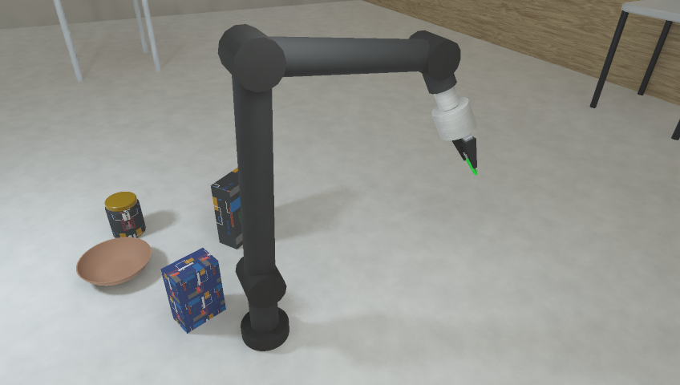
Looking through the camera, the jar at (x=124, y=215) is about 119.6 centimetres away.
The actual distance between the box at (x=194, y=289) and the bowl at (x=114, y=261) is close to 35.5 centimetres.
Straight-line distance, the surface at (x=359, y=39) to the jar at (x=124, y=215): 80.3 centimetres.
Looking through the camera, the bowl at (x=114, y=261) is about 116.7 centimetres away.
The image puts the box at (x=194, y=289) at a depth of 94.6 centimetres.
